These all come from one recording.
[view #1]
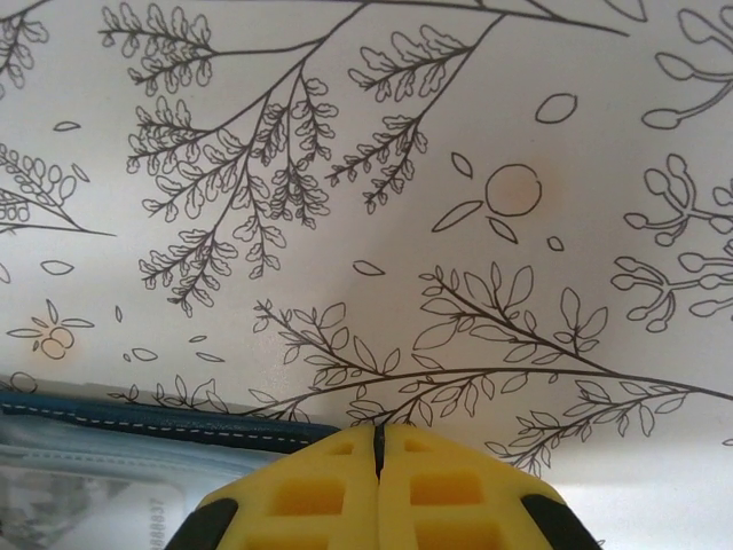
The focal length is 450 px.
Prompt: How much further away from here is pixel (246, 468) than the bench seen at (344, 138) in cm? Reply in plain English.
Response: Along the optical axis, pixel (246, 468) is offset behind the bench seen at (344, 138) by 2.1cm.

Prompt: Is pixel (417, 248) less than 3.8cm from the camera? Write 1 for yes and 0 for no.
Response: 0

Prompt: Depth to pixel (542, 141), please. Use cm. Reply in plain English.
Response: From the viewpoint of this photo, pixel (542, 141) is 7.1cm away.

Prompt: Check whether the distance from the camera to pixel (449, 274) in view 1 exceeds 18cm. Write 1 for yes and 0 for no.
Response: 0

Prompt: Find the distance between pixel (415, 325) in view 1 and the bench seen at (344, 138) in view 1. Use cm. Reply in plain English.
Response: Going straight from pixel (415, 325) in view 1 to the bench seen at (344, 138) in view 1 covers 3.6cm.

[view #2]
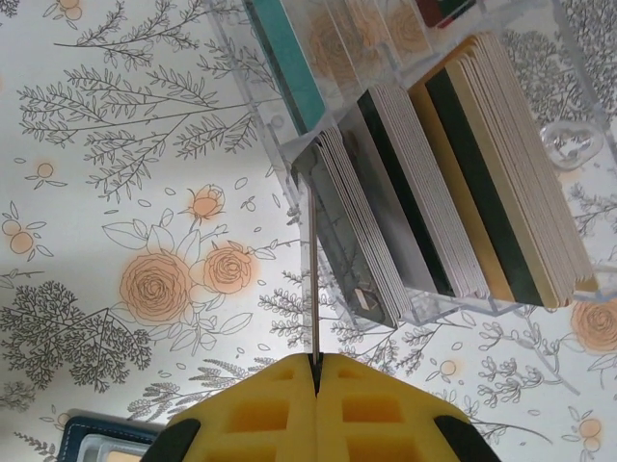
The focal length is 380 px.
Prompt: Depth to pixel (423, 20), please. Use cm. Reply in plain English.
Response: The camera is separated from pixel (423, 20) by 14.3cm.

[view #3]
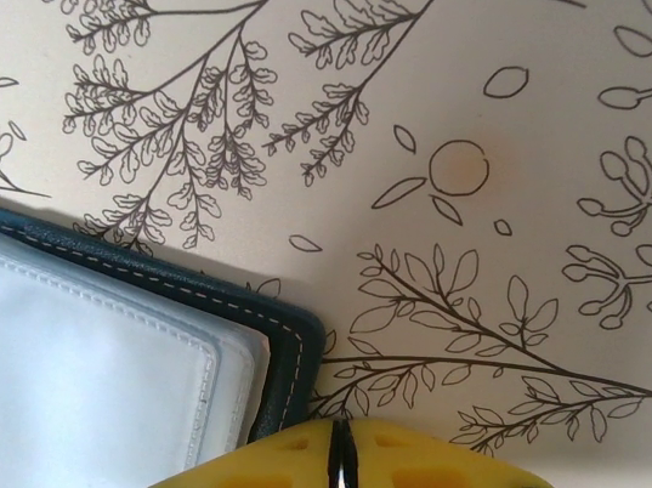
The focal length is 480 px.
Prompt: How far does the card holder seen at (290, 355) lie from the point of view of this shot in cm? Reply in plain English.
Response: The z-distance from the camera to the card holder seen at (290, 355) is 8.1cm.

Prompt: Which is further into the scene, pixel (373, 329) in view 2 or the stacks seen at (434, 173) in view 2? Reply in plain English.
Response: Out of pixel (373, 329) in view 2 and the stacks seen at (434, 173) in view 2, the one further from the camera is pixel (373, 329) in view 2.

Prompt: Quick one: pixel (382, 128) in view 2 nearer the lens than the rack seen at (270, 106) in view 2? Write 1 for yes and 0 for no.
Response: 1

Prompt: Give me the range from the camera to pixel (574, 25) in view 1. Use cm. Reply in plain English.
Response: Looking through the camera, pixel (574, 25) in view 1 is about 6.5cm away.

